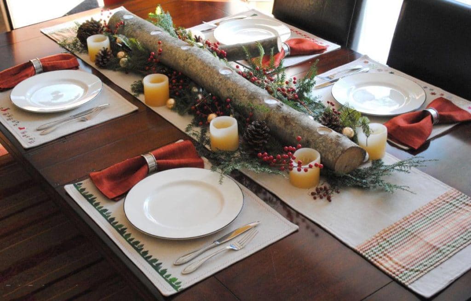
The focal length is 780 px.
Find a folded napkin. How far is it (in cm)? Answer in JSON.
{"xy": [139, 168], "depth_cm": 190.1}
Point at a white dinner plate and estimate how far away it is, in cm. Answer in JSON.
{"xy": [182, 203], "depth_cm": 177.9}
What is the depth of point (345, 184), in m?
1.830
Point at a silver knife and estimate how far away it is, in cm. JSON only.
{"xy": [215, 243], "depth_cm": 166.5}
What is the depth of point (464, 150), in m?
1.949
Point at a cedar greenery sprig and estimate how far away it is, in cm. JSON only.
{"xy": [374, 175], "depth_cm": 184.0}
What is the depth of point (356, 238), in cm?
168.7
